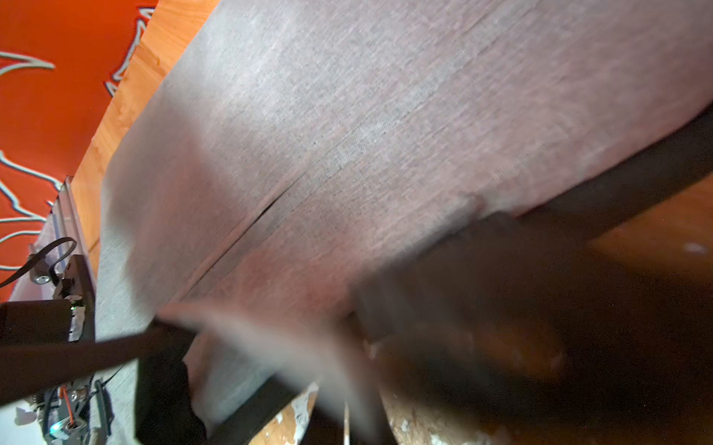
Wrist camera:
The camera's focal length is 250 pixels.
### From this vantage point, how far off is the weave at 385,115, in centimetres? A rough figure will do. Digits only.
12

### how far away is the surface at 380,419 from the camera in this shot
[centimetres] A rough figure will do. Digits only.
6

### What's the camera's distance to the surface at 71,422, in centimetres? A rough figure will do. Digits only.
26

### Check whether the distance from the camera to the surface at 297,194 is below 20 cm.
yes

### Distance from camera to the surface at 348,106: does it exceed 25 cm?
no

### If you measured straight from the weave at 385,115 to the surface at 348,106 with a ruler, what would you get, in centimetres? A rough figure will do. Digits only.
2

